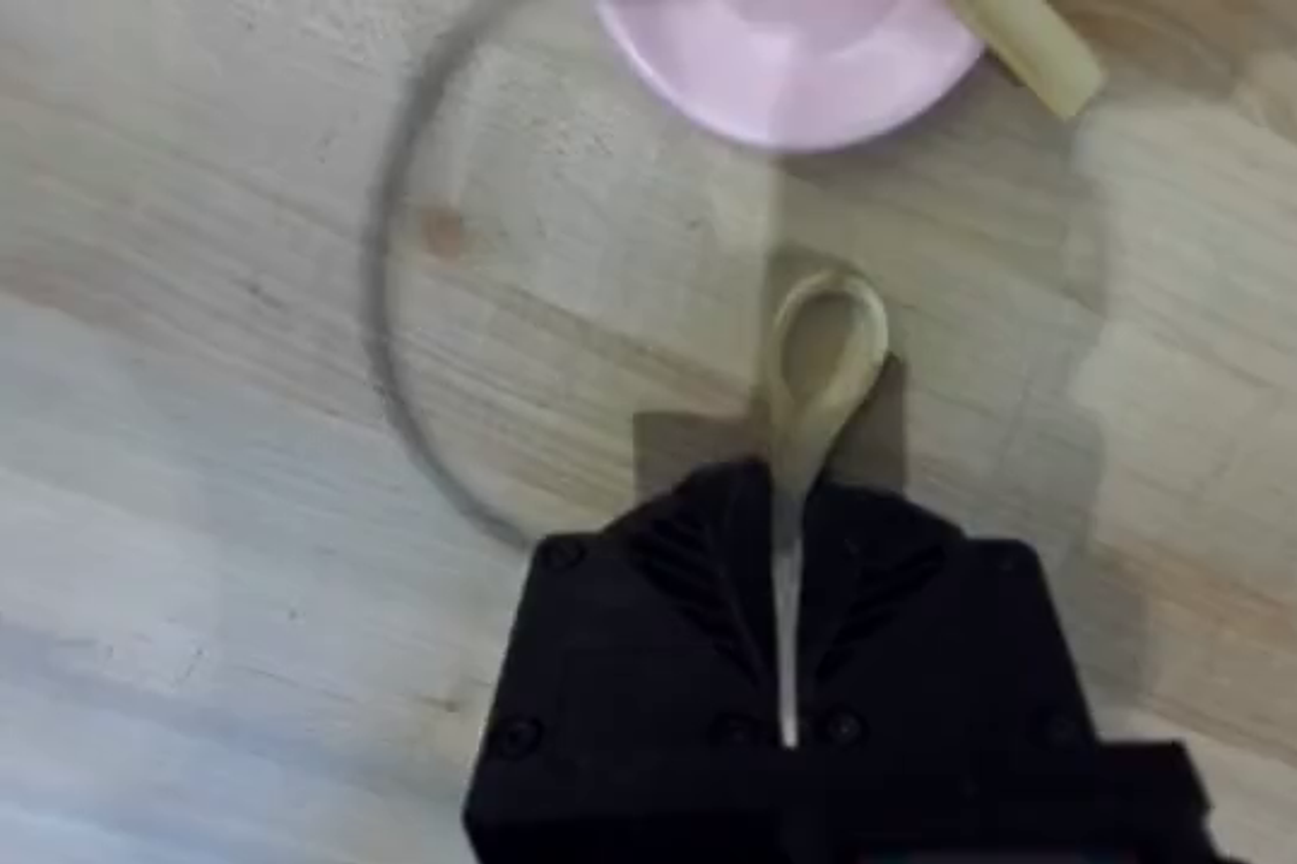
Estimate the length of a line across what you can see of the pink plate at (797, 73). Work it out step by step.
True size ≈ 5.8 cm
Opposite edges: (643, 75), (961, 75)
Apparent size = 961 - 643 = 318 px
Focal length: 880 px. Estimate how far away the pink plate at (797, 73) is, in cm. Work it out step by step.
Depth = focal length × true size / apparent size = 880 × 5.8 / 318 = 16.1 cm
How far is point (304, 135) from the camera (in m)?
0.18
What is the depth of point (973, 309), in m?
0.19
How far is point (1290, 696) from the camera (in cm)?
23.3
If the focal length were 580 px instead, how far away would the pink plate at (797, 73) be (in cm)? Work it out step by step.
Depth = focal length × true size / apparent size = 580 × 5.8 / 318 = 10.6 cm
